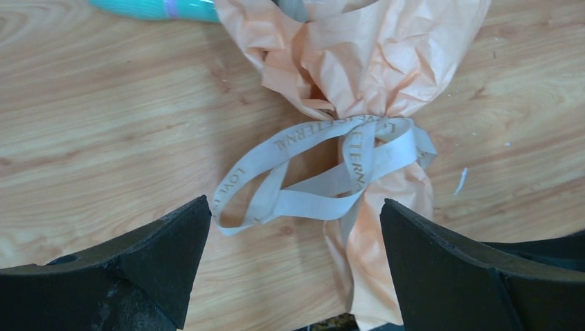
Aligning the TCP with the peach paper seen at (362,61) requires a shift to the right.
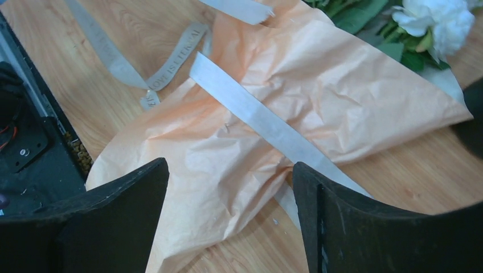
Aligning the TCP with the peach paper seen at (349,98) requires a shift to the right.
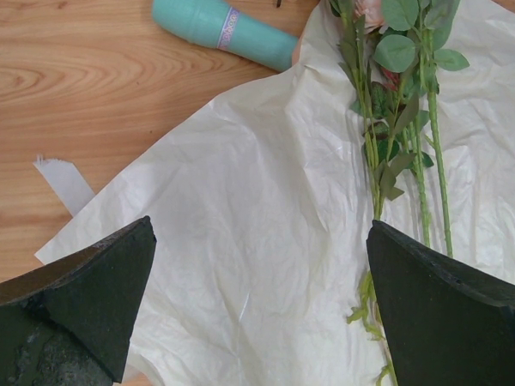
Aligning the TCP with the paper seen at (245,184) requires a shift to the left.
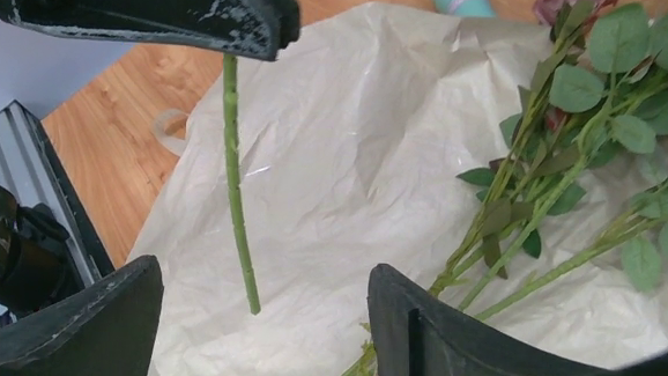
Aligning the TCP with the paper seen at (380,102) requires a shift to the right.
